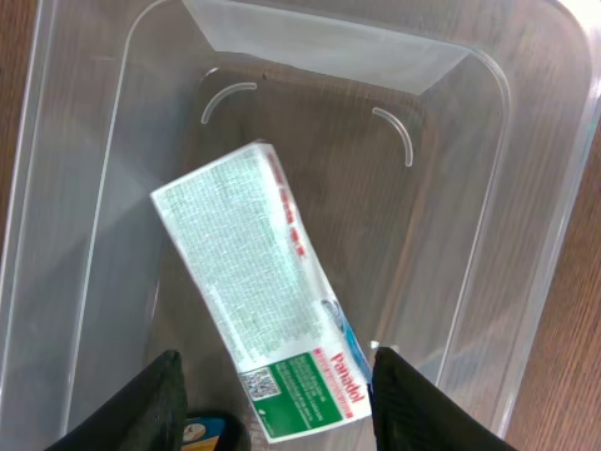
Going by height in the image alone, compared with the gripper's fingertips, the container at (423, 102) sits higher.
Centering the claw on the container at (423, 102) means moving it 66mm to the right and 41mm up.
